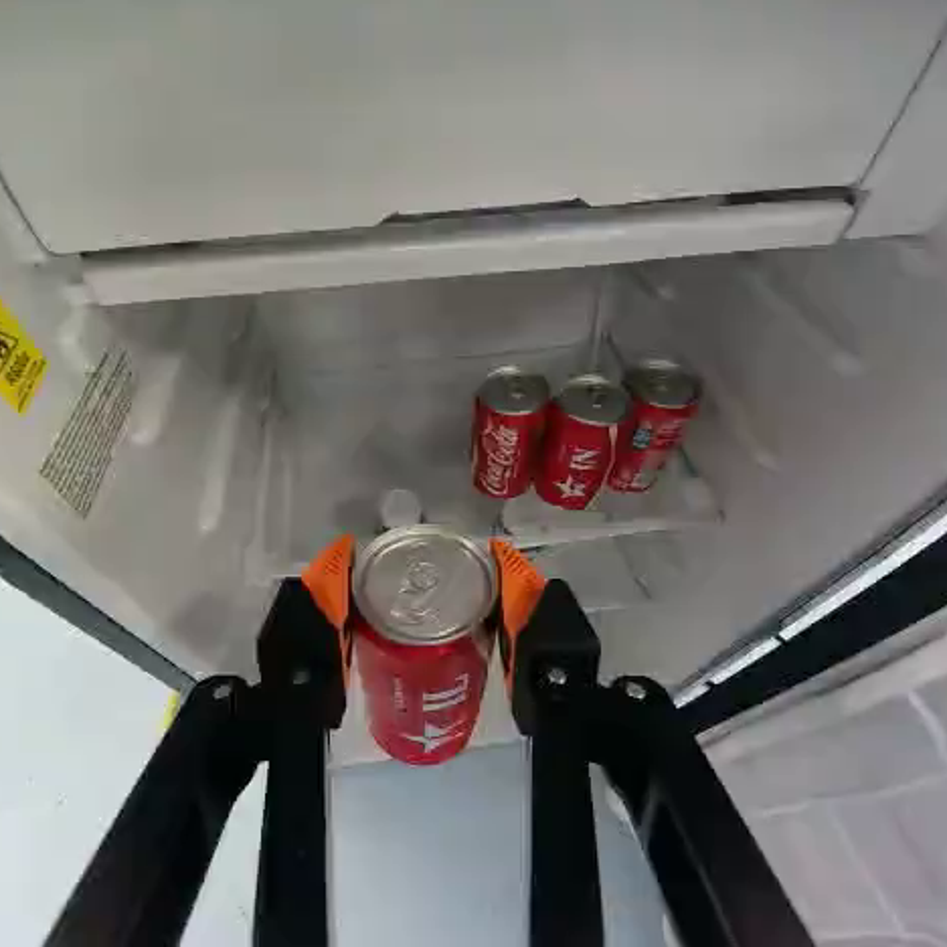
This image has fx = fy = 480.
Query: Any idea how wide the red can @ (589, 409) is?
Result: 4.7 cm.
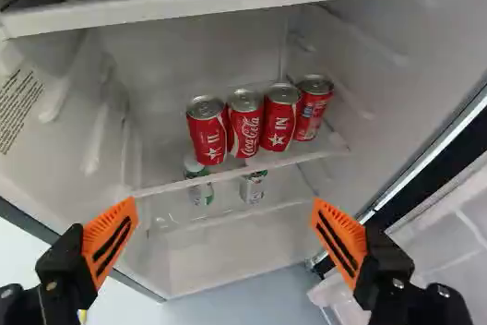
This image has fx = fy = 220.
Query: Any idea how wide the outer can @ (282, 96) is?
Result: 4.6 cm.
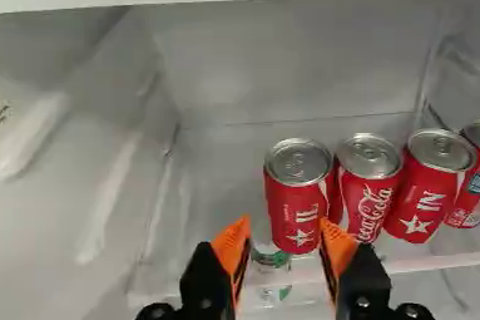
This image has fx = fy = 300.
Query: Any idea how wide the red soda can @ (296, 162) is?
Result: 4.9 cm.
